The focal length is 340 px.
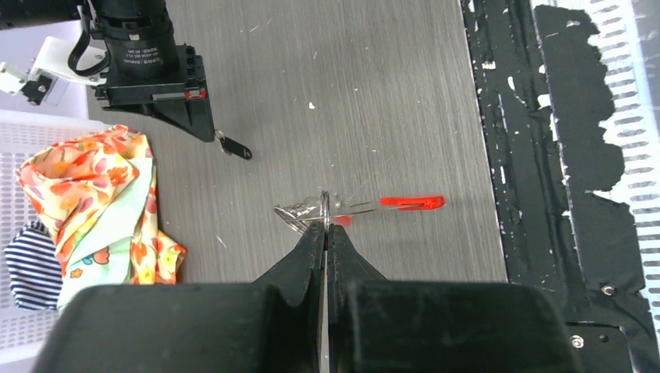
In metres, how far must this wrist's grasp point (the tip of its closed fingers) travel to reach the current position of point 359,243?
0.256

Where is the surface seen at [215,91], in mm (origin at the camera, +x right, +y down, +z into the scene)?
(-172, -148, 507)

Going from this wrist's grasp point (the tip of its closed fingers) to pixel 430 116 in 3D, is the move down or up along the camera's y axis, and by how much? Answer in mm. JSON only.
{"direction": "up", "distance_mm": 96}

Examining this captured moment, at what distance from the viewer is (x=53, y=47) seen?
11.95 inches

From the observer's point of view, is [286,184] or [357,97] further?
[286,184]

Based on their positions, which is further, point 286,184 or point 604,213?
point 286,184

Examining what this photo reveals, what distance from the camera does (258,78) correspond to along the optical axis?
1.539 feet

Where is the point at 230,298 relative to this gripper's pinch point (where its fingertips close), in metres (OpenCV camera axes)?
(-0.008, -0.007, -0.116)

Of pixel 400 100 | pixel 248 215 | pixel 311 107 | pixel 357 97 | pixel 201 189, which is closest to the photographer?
pixel 400 100

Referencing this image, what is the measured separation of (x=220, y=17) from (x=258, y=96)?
151mm

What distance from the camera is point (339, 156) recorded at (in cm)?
41.0

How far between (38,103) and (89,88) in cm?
44.7

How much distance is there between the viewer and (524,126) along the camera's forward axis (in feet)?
1.041

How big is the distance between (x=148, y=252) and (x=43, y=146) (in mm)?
244

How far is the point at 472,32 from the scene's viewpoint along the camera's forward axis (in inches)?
13.33

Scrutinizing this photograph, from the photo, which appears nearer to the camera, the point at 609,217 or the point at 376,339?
the point at 376,339

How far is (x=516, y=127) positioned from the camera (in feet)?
1.054

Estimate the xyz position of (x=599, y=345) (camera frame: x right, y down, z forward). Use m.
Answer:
(0.234, 0.136, 0.289)

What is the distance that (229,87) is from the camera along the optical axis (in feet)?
1.624

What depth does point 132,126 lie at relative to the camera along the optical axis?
1.976 feet

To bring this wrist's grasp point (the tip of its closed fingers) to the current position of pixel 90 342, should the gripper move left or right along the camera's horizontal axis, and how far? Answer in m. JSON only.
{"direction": "left", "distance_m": 0.020}

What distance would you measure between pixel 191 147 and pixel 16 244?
31.1cm

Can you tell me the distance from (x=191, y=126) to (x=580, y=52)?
39.2 cm

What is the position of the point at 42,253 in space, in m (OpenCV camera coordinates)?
(-0.461, 0.104, 0.533)

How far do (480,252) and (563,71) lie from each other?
0.183 meters

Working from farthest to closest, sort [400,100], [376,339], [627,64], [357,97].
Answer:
[357,97] → [400,100] → [627,64] → [376,339]

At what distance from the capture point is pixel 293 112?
1.450 feet
